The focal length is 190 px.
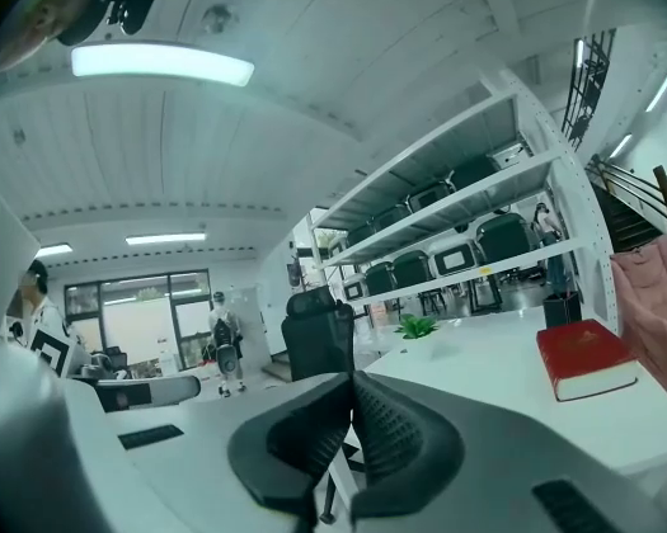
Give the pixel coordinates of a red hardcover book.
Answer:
(590, 359)

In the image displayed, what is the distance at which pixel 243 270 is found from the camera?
466.7cm

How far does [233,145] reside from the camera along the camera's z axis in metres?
1.858

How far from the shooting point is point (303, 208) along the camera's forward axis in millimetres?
3371

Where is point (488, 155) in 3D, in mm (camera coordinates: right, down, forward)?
(899, -679, 847)

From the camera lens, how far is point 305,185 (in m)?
2.958

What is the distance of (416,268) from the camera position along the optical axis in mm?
1279

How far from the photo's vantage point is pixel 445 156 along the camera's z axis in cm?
119.8

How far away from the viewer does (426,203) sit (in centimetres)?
117.4

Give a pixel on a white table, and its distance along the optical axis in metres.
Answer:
[480,364], 0.425 metres

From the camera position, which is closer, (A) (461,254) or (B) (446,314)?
(A) (461,254)

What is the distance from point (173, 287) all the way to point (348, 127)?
4.768 m

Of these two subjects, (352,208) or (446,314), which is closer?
(352,208)

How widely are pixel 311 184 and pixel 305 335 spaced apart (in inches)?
98.26

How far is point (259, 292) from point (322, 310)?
3876 mm

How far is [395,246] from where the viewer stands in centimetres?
183.9

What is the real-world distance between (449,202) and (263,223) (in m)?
3.405

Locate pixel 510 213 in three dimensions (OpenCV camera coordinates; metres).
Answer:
(0.980, -0.313, 0.811)

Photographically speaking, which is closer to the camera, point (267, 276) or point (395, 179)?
point (395, 179)
